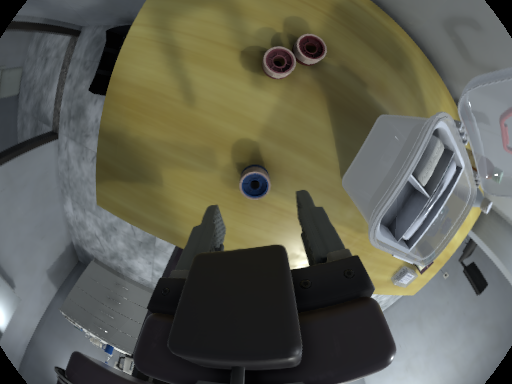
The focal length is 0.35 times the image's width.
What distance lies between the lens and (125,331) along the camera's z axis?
0.988 meters

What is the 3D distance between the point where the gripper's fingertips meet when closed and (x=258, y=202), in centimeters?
8.9

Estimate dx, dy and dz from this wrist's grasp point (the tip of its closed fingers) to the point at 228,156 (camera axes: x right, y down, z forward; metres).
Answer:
(-0.036, -0.061, 0.059)

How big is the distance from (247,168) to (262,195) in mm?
37

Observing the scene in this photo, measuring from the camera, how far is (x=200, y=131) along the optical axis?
0.661 ft

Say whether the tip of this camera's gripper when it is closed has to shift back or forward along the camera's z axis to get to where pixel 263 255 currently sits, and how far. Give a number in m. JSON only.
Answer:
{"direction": "back", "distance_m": 0.107}

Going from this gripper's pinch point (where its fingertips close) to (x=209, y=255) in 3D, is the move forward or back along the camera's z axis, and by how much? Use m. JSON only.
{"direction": "back", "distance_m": 0.103}

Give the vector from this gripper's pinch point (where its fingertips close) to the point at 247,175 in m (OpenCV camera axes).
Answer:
(-0.012, -0.036, 0.045)

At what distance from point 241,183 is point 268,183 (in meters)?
0.031

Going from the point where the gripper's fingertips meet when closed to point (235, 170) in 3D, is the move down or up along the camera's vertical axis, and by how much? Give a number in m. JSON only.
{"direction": "up", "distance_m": 0.044}

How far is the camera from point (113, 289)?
1.258m

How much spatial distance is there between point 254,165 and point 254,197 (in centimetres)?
3.9

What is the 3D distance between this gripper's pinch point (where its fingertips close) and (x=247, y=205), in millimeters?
92

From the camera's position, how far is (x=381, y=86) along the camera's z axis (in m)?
0.170

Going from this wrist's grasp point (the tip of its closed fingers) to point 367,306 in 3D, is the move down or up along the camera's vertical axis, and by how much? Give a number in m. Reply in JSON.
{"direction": "down", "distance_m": 0.022}

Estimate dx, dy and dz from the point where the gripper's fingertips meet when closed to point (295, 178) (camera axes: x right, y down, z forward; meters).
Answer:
(0.049, -0.035, 0.073)

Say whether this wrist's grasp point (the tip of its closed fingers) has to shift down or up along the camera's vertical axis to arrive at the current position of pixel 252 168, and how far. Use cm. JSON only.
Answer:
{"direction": "up", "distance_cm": 4.4}

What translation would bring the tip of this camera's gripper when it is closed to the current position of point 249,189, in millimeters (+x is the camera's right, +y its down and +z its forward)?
(-10, -20, 59)

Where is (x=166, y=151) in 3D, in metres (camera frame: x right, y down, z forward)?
(-0.117, -0.053, 0.211)

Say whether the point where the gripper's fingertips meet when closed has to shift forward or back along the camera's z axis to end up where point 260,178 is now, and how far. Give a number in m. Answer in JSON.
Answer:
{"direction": "forward", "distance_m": 0.053}
